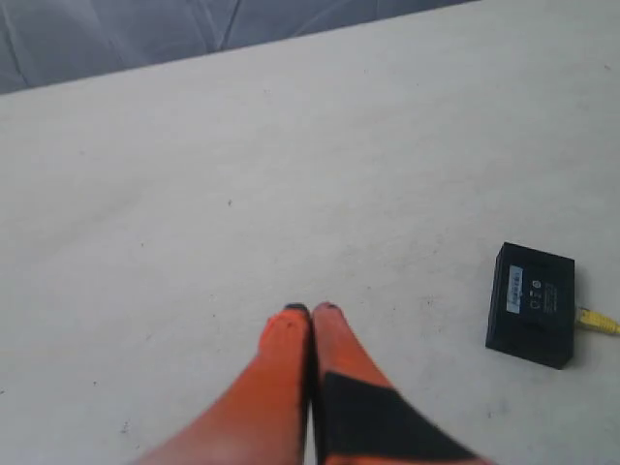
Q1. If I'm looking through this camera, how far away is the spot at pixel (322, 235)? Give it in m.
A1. 0.423 metres

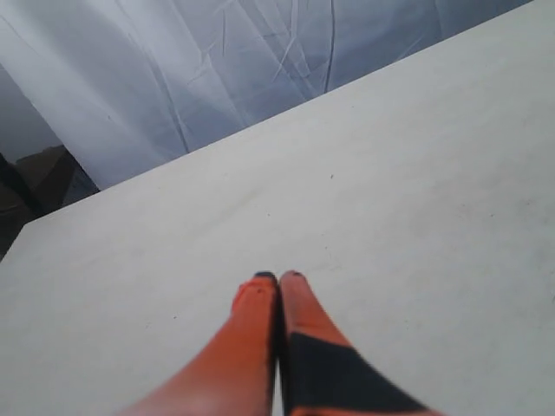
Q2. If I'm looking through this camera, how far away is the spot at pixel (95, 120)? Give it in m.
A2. 0.779 metres

